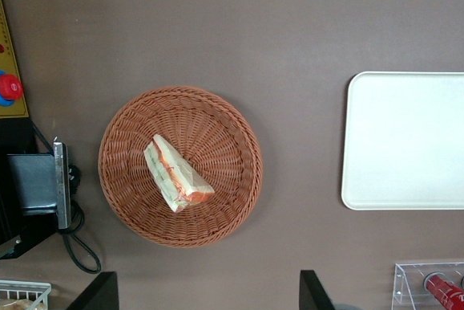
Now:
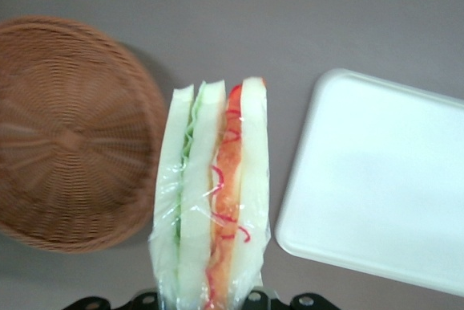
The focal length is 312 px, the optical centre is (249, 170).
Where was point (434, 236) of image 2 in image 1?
[455, 171]
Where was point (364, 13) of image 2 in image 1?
[367, 28]
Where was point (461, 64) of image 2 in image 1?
[443, 46]
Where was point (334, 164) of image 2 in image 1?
[370, 137]
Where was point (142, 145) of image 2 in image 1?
[234, 158]
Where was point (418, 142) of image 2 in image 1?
[426, 107]
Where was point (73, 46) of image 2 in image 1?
[178, 101]
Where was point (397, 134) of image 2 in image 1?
[410, 105]
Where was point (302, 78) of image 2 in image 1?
[335, 83]
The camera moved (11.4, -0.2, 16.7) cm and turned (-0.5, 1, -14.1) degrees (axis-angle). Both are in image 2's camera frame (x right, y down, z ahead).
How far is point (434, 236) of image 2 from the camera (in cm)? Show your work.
In image 1: (455, 171)
Lens distortion: small
Without the rotation = (455, 171) rotated by (0.5, -1, 14.1) degrees = (441, 217)
Disparity in y = 217 - 236 = -19 px
Pixels from centre = 217 - 170 = 47 px
Depth = (focal length * move down - pixels from centre * move ahead) / disparity = (312 * (-0.2) - 47 * 16.7) / (-19) = (-62.4 - 784.9) / (-19) = -847.3 / (-19) = 44.6 cm
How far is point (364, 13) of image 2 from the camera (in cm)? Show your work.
In image 1: (367, 28)
Lens distortion: small
Without the rotation = (367, 28) rotated by (0.5, -1, 14.1) degrees = (392, 58)
Disparity in y = 58 - 13 = 45 px
Pixels from centre = 58 - 170 = -112 px
Depth = (focal length * move down - pixels from centre * move ahead) / disparity = (312 * (-0.2) - (-112) * 16.7) / 45 = (-62.4 - (-1870.4)) / 45 = 1808 / 45 = 40.2 cm
